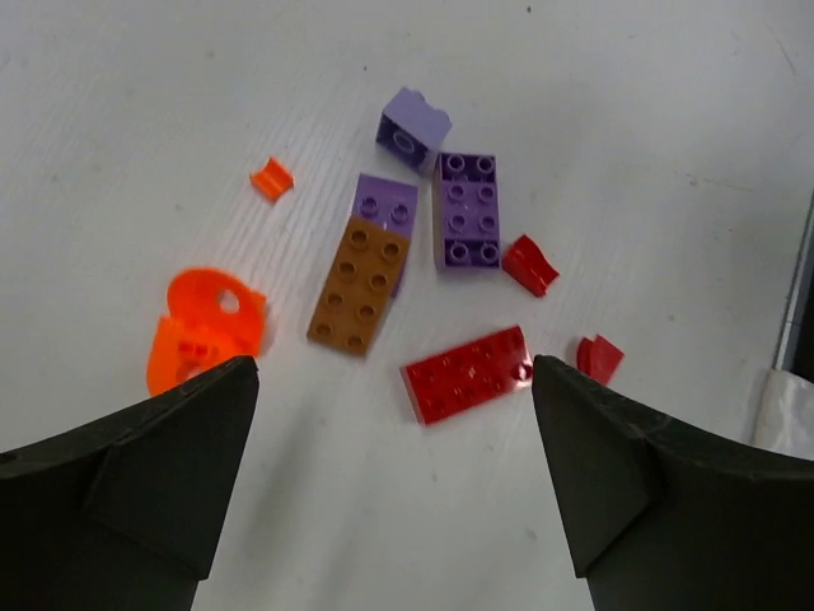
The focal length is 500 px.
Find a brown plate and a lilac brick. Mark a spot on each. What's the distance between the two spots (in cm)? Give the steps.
Brown plate: at (359, 285), depth ≈ 23.9 cm
Lilac brick: at (417, 120), depth ≈ 24.9 cm
Difference in the image plane ≈ 8.8 cm
Depth difference = 24.9 − 23.9 = 1.0 cm
Straight-line distance = √(difference in the image plane² + depth difference²) = √(8.8² + 1.0²) = 8.9 cm
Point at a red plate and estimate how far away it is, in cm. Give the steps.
Location: (468, 373)
Opposite edges: (411, 397), (528, 353)
Span in the image = √((528 − 411)² + (397 − 353)²) = 125 px
Physical span ≈ 6.5 cm
Distance from the camera = focal length × physical span ÷ span in the image = 500 × 6.5 ÷ 125 = 26.0 cm
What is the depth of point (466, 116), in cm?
28.8
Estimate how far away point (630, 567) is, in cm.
8.4
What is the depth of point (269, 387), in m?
0.247
